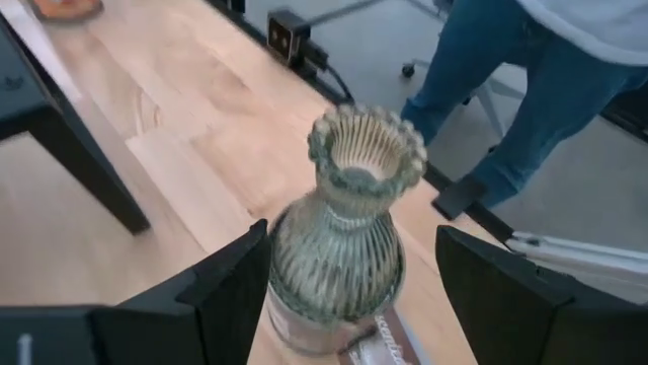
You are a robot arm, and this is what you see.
Moving straight along its axis, the tool tip reaches the level of the wide silvery holder at pixel 338,254 after 0.02 m.
